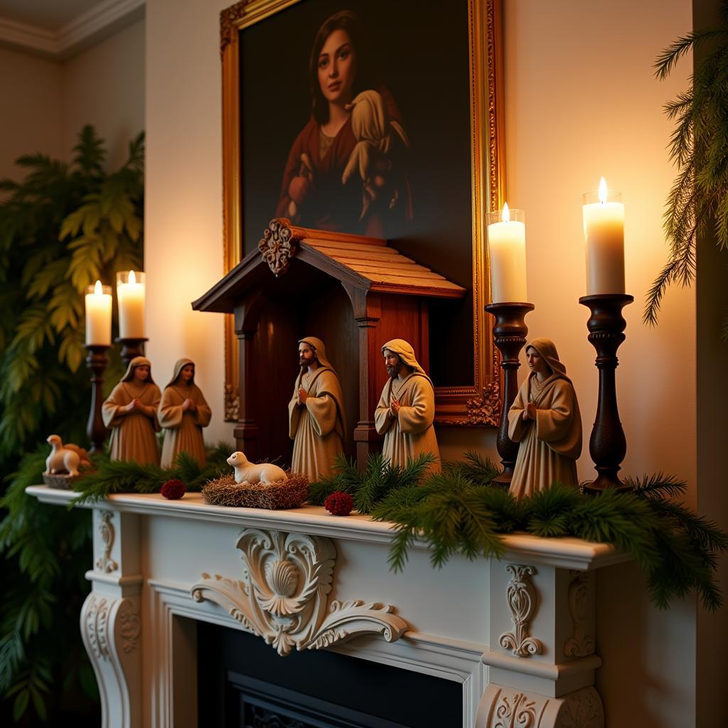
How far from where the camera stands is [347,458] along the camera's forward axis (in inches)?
85.2

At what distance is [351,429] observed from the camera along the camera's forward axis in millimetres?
2281

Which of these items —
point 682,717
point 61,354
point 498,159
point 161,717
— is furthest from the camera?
point 61,354

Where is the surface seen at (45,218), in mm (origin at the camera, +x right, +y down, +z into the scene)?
(-1226, -559, 3379)

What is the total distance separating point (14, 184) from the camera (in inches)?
137

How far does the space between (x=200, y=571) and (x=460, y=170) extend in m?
1.22

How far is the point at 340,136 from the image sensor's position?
237 centimetres

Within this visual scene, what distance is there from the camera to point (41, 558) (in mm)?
3041

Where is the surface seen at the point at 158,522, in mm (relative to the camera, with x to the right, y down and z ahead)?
(-578, 446, 2469)

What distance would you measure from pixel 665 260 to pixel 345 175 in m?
0.96

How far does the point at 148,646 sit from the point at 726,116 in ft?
6.67

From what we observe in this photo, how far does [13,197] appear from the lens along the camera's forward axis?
349cm

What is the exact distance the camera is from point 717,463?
1.71 m

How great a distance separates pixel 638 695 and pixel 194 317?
1788mm

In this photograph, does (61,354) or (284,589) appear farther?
(61,354)

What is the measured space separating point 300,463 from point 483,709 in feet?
2.32

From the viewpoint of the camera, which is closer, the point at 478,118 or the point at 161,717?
the point at 478,118

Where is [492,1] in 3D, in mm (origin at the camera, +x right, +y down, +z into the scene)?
(290, -820, 1989)

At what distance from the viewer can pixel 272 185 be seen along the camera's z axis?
2.60m

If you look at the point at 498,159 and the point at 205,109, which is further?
the point at 205,109

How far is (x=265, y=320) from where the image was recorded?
2.39 metres

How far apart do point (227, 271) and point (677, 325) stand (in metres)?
1.48

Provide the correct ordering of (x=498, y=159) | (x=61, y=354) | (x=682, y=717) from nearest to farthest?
(x=682, y=717) < (x=498, y=159) < (x=61, y=354)
